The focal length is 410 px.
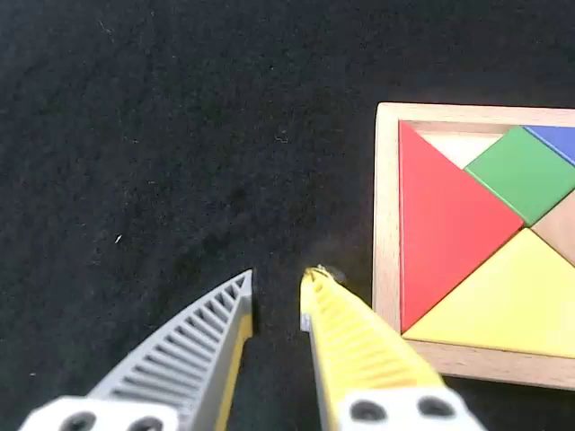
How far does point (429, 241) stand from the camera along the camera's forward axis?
0.523ft

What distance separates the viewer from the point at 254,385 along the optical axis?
5.99 inches

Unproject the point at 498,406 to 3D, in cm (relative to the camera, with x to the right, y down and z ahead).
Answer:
(7.6, 6.8, 14.1)

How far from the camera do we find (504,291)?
0.497 ft

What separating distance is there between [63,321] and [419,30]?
22.4 centimetres

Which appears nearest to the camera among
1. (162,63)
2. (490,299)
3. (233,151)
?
(490,299)

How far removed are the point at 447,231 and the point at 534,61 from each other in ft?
0.350

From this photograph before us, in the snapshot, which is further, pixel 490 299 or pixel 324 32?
pixel 324 32

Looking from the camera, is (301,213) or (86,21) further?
(86,21)

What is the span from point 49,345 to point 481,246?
0.175m

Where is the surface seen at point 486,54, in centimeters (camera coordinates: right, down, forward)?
(10.5, -7.9, 20.7)

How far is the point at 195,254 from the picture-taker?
0.176 metres

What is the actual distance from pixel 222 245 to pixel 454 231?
9.5 centimetres

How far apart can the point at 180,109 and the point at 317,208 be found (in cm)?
9.1

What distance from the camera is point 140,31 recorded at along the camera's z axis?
9.50 inches

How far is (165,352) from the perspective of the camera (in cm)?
9.1

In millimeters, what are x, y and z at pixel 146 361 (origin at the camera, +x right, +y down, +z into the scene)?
(-28, 32, 88)

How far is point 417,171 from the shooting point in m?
0.174

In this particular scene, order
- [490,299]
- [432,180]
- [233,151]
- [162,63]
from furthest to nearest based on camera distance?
[162,63] > [233,151] > [432,180] > [490,299]

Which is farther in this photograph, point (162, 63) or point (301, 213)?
point (162, 63)

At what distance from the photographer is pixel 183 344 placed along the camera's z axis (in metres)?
0.093

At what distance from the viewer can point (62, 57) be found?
236 mm

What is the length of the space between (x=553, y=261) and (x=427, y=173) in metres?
0.057
